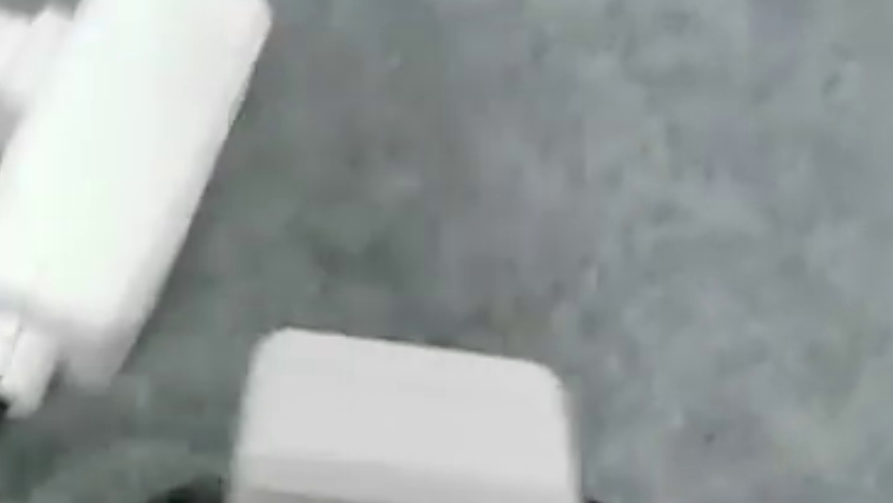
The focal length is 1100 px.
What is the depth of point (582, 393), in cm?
18.0
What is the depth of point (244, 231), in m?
0.164
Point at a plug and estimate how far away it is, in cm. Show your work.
Position in the image: (114, 145)
Edge pixels: (8, 142), (189, 219)
Size in pixels = √((189 − 8)² + (219 − 142)²) = 197 px
True size ≈ 2.2 cm
Depth = focal length × true size / size in pixels = 1100 × 2.2 / 197 = 12.3 cm
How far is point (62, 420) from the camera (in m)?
0.143
